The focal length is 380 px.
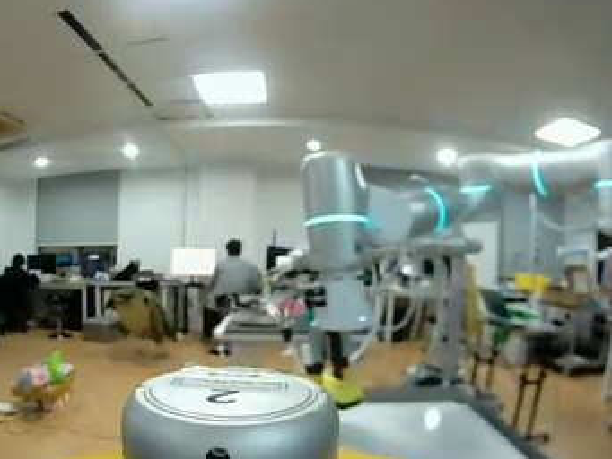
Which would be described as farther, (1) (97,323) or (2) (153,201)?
(2) (153,201)

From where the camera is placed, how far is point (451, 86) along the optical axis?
312.3cm

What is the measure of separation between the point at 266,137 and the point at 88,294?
10.650ft

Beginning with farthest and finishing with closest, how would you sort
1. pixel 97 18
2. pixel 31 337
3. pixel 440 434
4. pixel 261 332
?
pixel 31 337 → pixel 97 18 → pixel 261 332 → pixel 440 434

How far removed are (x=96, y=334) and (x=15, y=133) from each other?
8.954 ft

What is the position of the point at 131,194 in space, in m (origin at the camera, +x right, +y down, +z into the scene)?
(-2.435, -0.559, 5.004)

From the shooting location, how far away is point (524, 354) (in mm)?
3390

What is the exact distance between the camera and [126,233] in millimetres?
4936

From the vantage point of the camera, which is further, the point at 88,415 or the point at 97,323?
the point at 97,323

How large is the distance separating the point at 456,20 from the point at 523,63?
786 millimetres

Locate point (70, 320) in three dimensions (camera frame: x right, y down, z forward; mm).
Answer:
(-3272, 1200, 4481)

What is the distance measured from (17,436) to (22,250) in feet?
13.72

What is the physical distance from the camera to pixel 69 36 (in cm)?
203.9

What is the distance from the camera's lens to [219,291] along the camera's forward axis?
388.9 centimetres

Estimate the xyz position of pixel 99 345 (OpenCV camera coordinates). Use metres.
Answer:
(-2.458, 1.350, 3.919)

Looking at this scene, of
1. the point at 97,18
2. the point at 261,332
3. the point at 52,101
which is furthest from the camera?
the point at 52,101

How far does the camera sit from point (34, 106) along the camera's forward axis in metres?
2.92

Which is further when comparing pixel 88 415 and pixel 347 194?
pixel 88 415

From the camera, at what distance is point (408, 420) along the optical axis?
0.63m

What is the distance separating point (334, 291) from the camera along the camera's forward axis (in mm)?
580

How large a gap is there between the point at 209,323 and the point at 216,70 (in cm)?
286.8

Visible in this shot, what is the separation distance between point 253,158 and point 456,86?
9.574 ft

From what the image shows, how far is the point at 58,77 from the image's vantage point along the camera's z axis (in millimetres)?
2534
